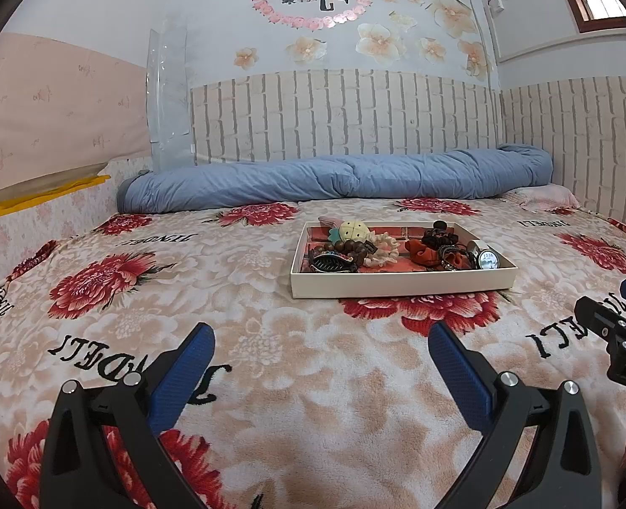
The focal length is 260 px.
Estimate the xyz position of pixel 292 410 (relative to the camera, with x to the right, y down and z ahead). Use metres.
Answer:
(-0.017, 0.122, 0.177)

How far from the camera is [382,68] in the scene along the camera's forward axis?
3.574 ft

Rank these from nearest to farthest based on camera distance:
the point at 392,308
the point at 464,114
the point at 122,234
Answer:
the point at 392,308 → the point at 122,234 → the point at 464,114

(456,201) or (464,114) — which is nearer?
(456,201)

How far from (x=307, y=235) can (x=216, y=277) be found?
21.9 centimetres

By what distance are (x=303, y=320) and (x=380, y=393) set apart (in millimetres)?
129

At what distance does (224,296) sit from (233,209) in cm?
61.8

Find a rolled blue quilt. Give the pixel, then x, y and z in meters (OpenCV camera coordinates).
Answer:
(333, 182), at (0.071, -0.258, 0.903)

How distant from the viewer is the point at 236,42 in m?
1.018

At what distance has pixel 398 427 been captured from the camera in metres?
0.153

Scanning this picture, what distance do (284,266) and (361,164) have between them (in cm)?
67.7

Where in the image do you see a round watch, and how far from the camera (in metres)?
(487,257), 0.340 metres

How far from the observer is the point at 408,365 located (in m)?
0.214

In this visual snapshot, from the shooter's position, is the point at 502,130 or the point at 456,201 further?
the point at 502,130

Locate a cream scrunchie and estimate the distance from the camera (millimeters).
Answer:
(383,248), 426 millimeters

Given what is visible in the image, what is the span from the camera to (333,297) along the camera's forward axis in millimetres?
327

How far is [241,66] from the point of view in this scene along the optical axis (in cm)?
108.1

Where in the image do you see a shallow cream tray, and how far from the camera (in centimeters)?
[400,283], 31.2 centimeters

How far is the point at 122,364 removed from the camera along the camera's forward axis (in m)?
0.206

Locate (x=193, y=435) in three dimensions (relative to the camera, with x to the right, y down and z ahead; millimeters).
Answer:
(-92, 137, 146)

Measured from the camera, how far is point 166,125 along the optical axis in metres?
1.167
